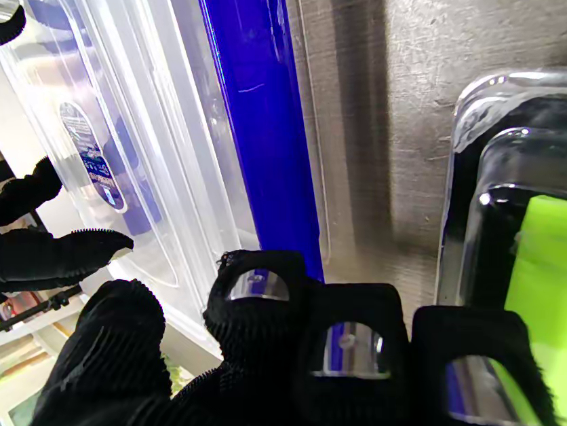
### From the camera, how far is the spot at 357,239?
183 millimeters

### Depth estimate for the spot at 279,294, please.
95 millimeters

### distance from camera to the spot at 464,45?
113 millimeters

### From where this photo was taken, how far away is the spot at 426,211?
148 millimeters

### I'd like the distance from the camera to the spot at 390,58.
130 millimeters

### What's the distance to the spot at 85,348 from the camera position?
98 millimeters

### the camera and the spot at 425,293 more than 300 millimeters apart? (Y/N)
N

